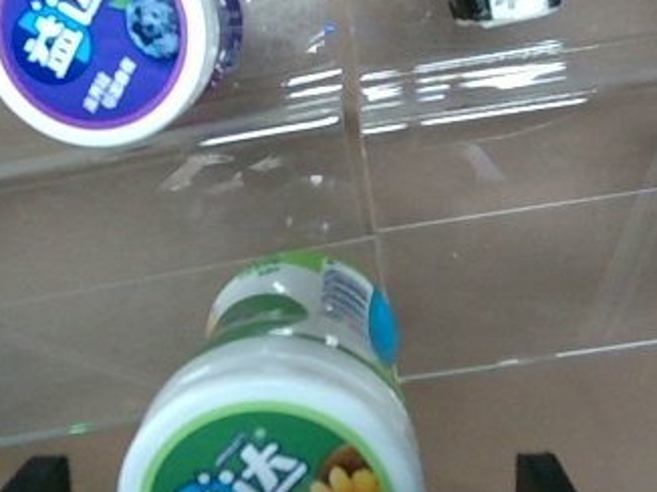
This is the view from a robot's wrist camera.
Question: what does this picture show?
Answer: a close view of a white and green container near the gripper tips, with a purple-topped one at the upper left and part of a black and white item at the top, over a brown tiled surface with shiny clear plastic.

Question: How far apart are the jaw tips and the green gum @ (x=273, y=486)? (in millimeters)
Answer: ~20 mm.

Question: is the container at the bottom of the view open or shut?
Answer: it's shut, with its lid on.

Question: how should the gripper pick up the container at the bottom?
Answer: grip it gently around its sides

